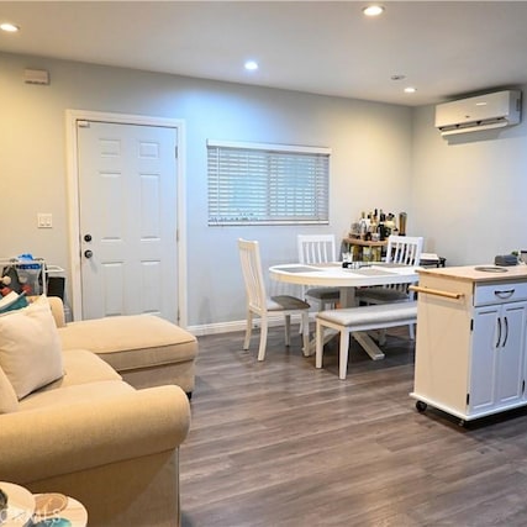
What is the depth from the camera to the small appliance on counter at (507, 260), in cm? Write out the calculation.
Opposite edges: (493, 261), (518, 259)
Real span across the line of sight ≈ 15.9 cm
Span in pixels = √((518 − 493)² + (261 − 259)²) = 25 px
Focal length ≈ 520 px
Distance = focal length × real span ÷ span in pixels = 520 × 15.9 ÷ 25 = 330.7 cm
